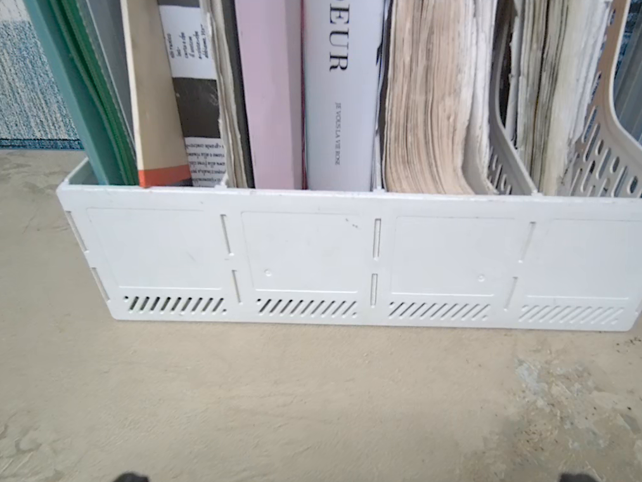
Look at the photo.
Measured from the camera, the point at x=411, y=52 is 8.5 inches away.
The camera depth at the point at x=146, y=300 is 10.6 inches.
The point at x=82, y=427 appears at a camera distance of 8.9 inches.
Between the point at x=411, y=52 and the point at x=19, y=165, the distance is 16.1 inches.
